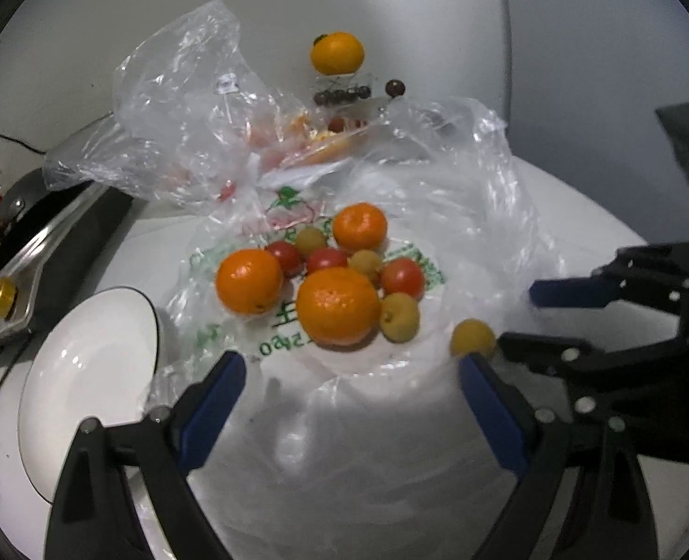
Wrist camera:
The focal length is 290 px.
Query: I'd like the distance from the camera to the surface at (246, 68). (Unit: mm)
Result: The surface at (246, 68) sits about 276mm away.
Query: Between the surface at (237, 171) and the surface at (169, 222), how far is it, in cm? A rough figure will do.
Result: Roughly 12cm.
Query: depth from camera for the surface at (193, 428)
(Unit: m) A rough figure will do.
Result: Its depth is about 0.07m.
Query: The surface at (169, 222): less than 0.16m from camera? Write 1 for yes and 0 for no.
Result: 0
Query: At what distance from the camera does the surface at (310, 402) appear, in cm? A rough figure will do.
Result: Somewhere near 14cm.
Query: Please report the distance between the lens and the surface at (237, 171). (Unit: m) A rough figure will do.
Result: 0.29m, roughly.
